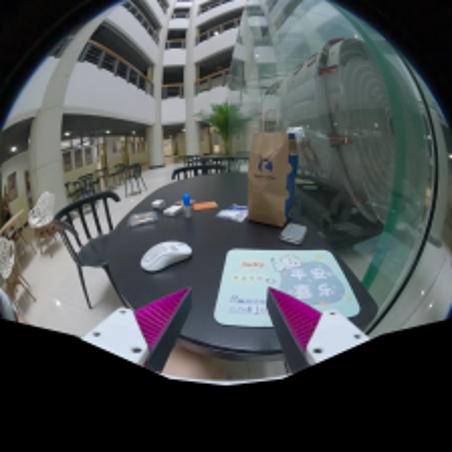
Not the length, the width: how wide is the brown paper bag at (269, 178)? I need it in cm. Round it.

13 centimeters

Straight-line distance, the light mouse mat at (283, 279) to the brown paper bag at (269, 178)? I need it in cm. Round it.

29 centimeters

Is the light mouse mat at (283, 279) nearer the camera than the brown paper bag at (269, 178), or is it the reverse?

the light mouse mat

